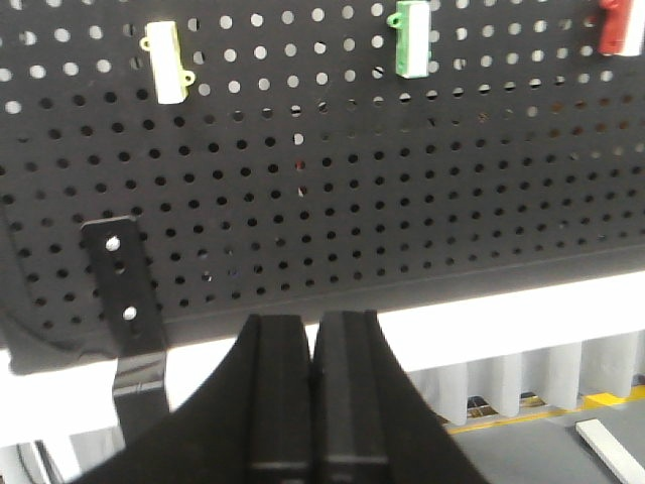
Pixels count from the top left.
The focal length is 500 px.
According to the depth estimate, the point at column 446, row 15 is 27.0 centimeters from the camera.
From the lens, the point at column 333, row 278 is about 32.4 centimeters away.
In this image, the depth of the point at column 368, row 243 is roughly 31.3 centimeters.
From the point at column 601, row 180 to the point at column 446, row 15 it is 15.4 centimeters.
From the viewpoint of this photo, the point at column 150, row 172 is 27.3 centimeters away.
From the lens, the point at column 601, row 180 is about 32.6 centimeters away.
